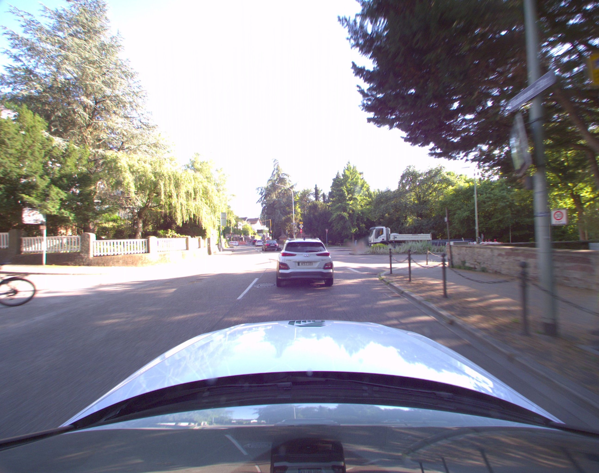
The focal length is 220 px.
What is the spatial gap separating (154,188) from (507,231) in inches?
1615

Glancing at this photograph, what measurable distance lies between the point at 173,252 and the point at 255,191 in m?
52.2

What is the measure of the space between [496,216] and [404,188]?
12.1 m

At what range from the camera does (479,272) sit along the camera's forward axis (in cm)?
847

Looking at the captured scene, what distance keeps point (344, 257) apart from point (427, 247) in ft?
30.1

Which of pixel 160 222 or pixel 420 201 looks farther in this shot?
pixel 420 201

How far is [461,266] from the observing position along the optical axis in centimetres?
987

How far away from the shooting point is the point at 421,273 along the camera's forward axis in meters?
8.88

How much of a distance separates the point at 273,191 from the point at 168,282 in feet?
195

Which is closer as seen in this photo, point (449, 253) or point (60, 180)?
point (449, 253)

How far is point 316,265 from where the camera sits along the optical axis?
253 inches

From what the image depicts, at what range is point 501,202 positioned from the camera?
24.6m

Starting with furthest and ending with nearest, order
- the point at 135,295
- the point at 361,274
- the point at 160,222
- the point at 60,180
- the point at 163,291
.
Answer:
the point at 160,222 > the point at 60,180 > the point at 361,274 > the point at 163,291 > the point at 135,295

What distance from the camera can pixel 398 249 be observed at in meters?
21.1

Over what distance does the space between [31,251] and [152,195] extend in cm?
649

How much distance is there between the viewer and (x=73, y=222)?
458 inches

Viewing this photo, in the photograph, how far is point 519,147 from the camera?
317cm

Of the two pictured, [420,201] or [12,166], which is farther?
[420,201]

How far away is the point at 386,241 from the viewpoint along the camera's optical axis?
24241 mm

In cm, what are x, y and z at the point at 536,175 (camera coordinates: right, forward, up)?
(339, 327, 86)

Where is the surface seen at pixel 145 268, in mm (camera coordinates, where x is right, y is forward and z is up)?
(-8490, 12044, -1790)

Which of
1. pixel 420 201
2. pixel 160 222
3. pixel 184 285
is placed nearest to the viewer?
pixel 184 285

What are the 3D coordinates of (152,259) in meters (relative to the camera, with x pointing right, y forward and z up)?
(-9.05, 13.40, -1.46)
